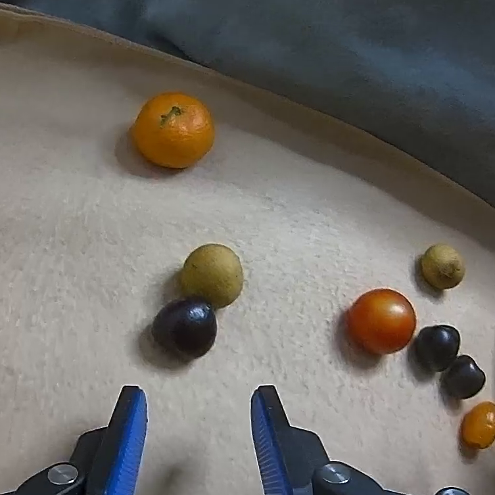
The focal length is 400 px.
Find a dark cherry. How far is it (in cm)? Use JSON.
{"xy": [183, 329], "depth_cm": 13.8}
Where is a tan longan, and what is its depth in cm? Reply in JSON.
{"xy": [210, 275], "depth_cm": 14.4}
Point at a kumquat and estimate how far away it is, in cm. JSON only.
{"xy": [480, 425], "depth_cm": 17.2}
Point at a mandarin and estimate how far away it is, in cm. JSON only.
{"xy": [173, 129], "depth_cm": 15.9}
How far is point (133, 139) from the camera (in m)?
0.18
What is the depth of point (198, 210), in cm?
17.7
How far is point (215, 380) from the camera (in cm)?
15.1
